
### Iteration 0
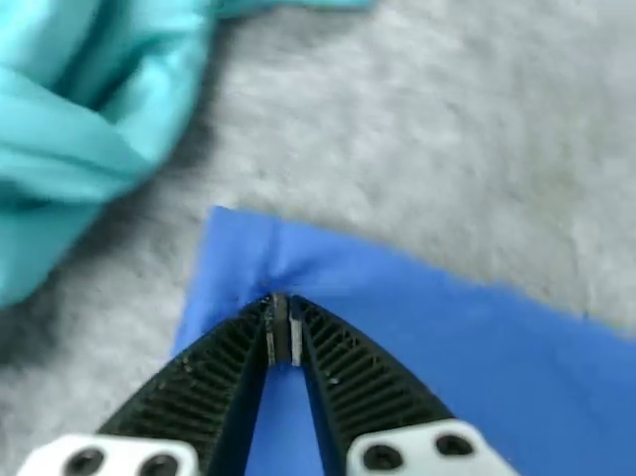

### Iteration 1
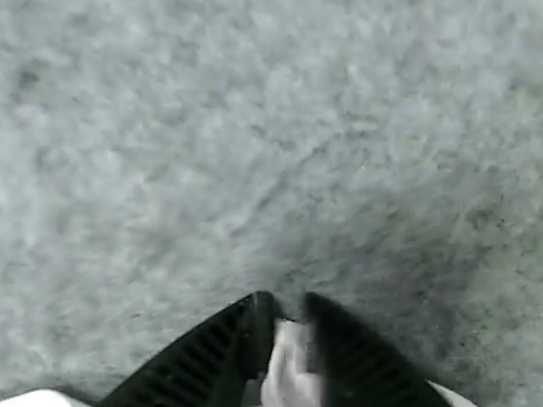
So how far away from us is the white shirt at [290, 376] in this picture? Roughly 0.119m
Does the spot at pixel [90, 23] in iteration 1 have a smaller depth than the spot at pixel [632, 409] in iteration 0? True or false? True
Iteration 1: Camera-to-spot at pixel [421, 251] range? Roughly 0.112m
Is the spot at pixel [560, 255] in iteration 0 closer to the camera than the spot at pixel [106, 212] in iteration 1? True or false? False
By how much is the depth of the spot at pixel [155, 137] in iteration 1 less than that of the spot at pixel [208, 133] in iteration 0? 0.021m
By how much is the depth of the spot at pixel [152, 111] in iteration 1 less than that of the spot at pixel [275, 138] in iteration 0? 0.025m
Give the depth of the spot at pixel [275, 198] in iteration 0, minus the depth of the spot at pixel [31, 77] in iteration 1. 0.024m
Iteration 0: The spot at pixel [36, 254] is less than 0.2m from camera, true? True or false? True
